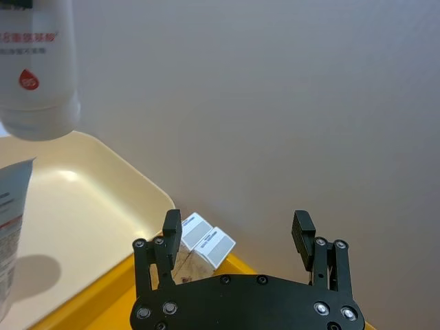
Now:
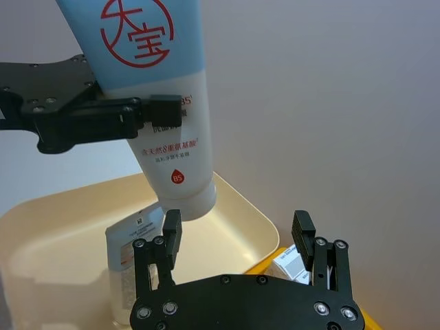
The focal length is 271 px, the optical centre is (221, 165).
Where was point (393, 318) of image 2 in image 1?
[280, 274]
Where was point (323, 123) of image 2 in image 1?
[224, 88]
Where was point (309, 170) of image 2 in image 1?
[208, 138]
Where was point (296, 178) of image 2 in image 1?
[195, 147]
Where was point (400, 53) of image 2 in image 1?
[297, 22]
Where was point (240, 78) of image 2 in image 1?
[135, 31]
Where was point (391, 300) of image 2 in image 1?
[279, 259]
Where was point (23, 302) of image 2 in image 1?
out of view
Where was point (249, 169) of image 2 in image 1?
[143, 138]
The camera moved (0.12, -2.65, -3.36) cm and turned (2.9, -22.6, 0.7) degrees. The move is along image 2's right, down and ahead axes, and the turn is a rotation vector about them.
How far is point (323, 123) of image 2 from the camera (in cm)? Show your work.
In image 1: (224, 88)
Lens distortion: small
Without the rotation = (224, 88) rotated by (-2.9, 22.6, -0.7) degrees = (336, 96)
Disparity in y = 96 − 123 = -27 px
Pixels from centre = 96 − 165 = -69 px
Depth = (focal length × move down − pixels from centre × move ahead) ÷ disparity = (271 × (-2.65) − (-69) × (-3.36)) ÷ (-27) = (-718.15 − 231.84) ÷ (-27) = -949.99 ÷ (-27) = 35.2 cm
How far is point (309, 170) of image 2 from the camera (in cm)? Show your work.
In image 1: (208, 138)
Lens distortion: small
Without the rotation = (208, 138) rotated by (-2.9, 22.6, -0.7) degrees = (318, 150)
Disparity in y = 150 − 170 = -20 px
Pixels from centre = 150 − 165 = -15 px
Depth = (focal length × move down − pixels from centre × move ahead) ÷ disparity = (271 × (-2.65) − (-15) × (-3.36)) ÷ (-20) = (-718.15 − 50.4) ÷ (-20) = -768.55 ÷ (-20) = 38.4 cm
